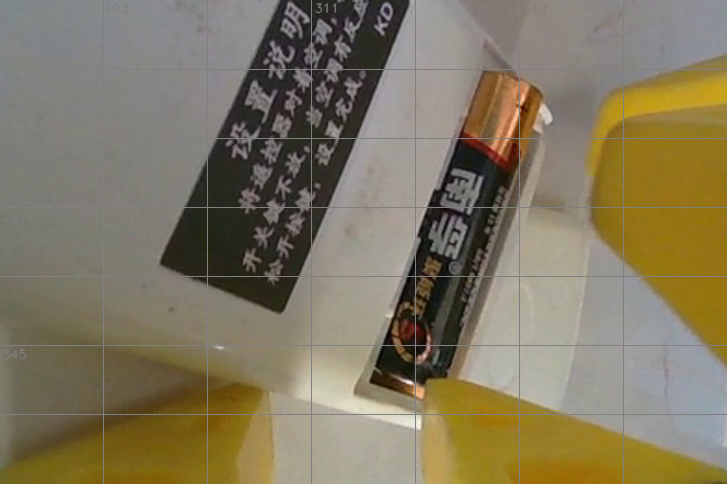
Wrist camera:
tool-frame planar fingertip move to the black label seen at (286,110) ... Left: 0.6 centimetres, up: 4.4 centimetres
